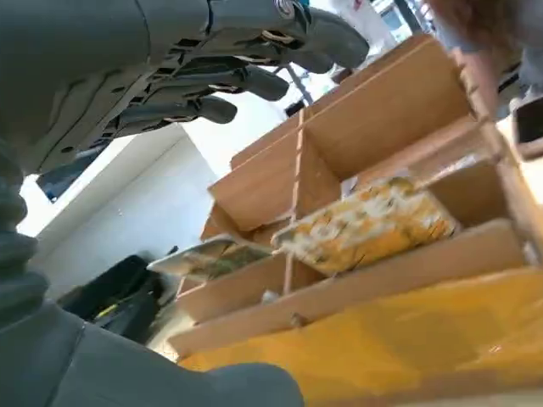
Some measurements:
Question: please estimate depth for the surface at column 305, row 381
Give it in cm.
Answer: 18.0 centimeters

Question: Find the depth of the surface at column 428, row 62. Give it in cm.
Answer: 20.4 centimeters

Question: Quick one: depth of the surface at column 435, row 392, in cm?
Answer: 15.1 centimeters

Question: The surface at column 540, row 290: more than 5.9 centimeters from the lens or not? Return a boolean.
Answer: true

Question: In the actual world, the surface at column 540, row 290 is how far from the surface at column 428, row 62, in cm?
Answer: 14.2 centimeters

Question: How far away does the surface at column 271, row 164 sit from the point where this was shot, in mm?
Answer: 260 millimeters

